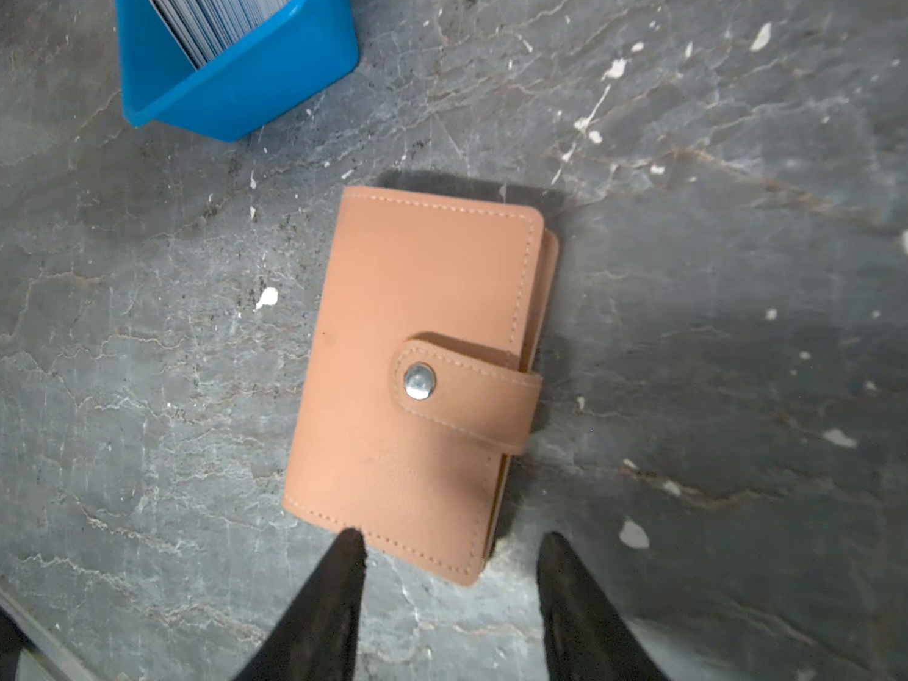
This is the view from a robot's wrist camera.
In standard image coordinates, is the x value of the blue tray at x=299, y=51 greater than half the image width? no
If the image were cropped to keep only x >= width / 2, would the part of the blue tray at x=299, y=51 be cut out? yes
